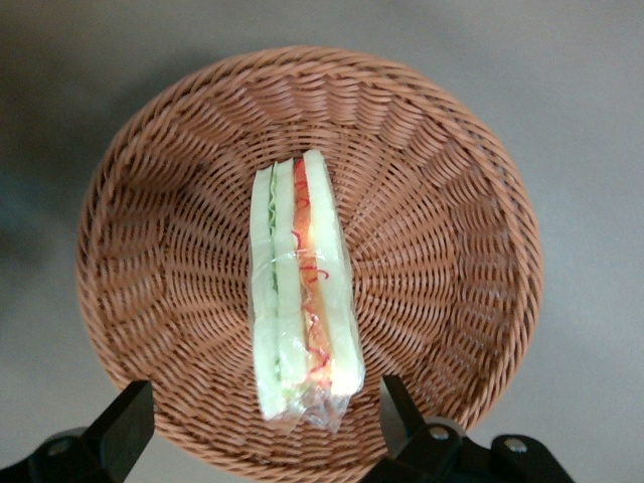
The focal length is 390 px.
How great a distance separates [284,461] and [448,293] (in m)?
0.172

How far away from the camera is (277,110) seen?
0.804 feet

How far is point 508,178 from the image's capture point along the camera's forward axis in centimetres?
22.3

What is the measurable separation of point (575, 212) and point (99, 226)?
0.324 meters

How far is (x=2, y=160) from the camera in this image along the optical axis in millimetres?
280

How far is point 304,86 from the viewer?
224mm

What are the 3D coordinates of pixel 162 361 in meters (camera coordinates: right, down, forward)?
(-0.119, 0.085, 0.286)

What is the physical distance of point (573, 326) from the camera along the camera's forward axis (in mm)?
307

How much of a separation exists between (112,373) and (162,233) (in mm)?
101

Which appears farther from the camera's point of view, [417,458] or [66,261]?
[66,261]

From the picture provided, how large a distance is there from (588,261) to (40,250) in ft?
1.368

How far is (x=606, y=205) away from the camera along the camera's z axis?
0.282m

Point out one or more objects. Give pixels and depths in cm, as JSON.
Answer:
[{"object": "basket", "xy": [181, 201], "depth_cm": 27.3}]

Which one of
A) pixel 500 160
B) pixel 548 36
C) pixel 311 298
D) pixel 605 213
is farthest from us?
pixel 605 213

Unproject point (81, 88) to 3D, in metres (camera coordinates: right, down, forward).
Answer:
(-0.168, -0.109, 0.267)

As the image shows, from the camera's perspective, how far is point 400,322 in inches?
11.38

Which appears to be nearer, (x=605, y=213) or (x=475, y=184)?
(x=475, y=184)

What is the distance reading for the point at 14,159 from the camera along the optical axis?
28.0 cm
